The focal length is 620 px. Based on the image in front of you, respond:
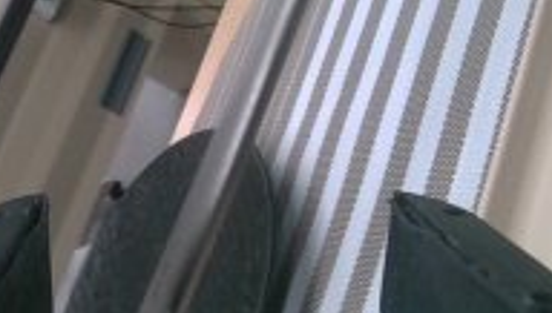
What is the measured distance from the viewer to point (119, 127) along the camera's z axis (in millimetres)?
1454

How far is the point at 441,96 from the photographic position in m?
0.26

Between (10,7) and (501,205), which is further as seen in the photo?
(10,7)

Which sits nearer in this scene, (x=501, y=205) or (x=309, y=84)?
(x=501, y=205)

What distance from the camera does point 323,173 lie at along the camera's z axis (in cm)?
29.6

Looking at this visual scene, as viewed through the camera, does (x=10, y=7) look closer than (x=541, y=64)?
No

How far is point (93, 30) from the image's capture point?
4.642 ft

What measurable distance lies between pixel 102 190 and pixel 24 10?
1.690 ft

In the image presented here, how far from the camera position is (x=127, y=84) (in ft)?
4.82

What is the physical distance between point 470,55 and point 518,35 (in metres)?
0.02

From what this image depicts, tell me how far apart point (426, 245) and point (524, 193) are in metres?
0.13

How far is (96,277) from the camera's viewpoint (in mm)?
387

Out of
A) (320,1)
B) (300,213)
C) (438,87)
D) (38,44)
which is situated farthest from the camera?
(38,44)

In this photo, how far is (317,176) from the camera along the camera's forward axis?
11.71 inches

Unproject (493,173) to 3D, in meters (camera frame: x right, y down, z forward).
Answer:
(0.065, 0.006, 0.209)

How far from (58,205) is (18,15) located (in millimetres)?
483

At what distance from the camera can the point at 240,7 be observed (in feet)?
1.67

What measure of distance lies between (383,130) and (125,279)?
185 mm

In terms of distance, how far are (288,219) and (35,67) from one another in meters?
1.18

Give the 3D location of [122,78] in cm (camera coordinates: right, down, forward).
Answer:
(-36.7, -18.6, 145.8)

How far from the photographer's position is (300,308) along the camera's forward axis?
10.38 inches

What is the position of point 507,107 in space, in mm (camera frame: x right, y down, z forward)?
(78, -16, 235)

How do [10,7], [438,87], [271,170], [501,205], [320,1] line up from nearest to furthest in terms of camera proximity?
[501,205], [438,87], [271,170], [320,1], [10,7]
